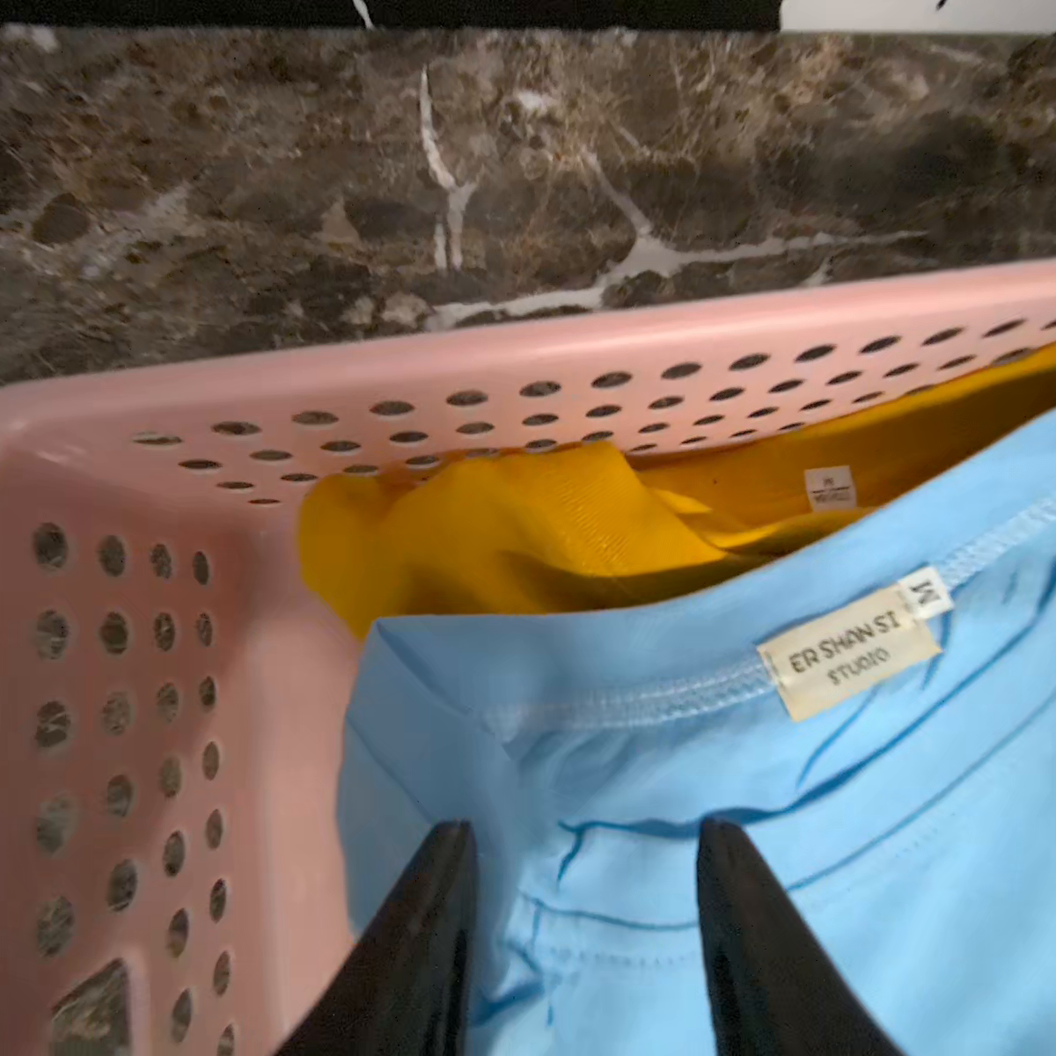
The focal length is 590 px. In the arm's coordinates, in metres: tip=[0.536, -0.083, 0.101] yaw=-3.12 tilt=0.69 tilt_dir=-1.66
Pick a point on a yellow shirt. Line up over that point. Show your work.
Yellow shirt: at (513, 541)
Going straight down, the gripper lands at: (579, 816)
Offset right in the image: about -0.015 m
Offset up in the image: about 0.052 m
Image right, in the arm's axes = (cos(yaw), sin(yaw)) = (cos(-3.12), sin(-3.12)) = (-1.000, -0.022)
Image up, in the arm's axes = (-sin(yaw), cos(yaw)) = (0.022, -1.000)
Move = offset right * image right + offset up * image up = -0.015 * (-1.000, -0.022) + 0.052 * (0.022, -1.000) = (0.016, -0.052) m
Goal = tip + move = (0.536, -0.083) + (0.016, -0.052) = (0.552, -0.135) m
Length of the move = sqrt(0.016^2 + (-0.052)^2) = 0.054 m
Lined up to begin with (within 0.02 m)? 0.054 >= 0.02, so no
